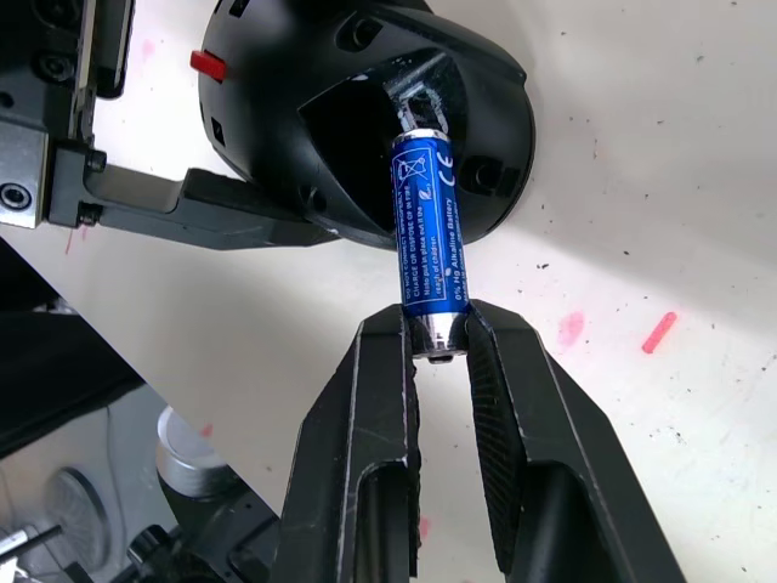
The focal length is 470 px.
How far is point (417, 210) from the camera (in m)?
0.10
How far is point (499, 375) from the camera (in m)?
0.07
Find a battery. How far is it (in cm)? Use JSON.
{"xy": [435, 298], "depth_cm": 9.6}
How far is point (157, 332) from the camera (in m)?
0.21
